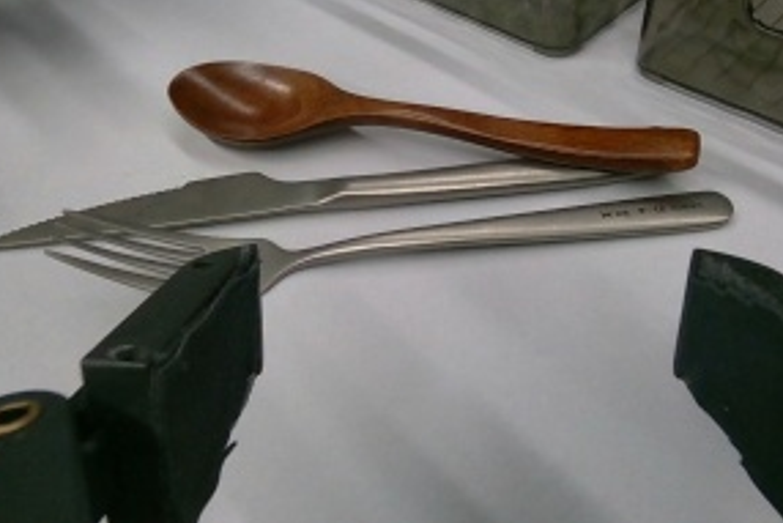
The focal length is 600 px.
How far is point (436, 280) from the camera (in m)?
0.169
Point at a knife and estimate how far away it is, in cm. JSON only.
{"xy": [234, 198], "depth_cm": 19.6}
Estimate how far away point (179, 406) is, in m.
0.066
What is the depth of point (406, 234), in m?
0.177
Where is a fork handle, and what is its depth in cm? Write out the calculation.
Location: (691, 212)
Endpoints: (300, 255), (733, 206)
Apparent span = √((733 − 300)² + (255 − 206)²) = 436 px
Actual span ≈ 12.6 cm
Depth = focal length × actual span / apparent span = 600 × 12.6 / 436 = 17.3 cm
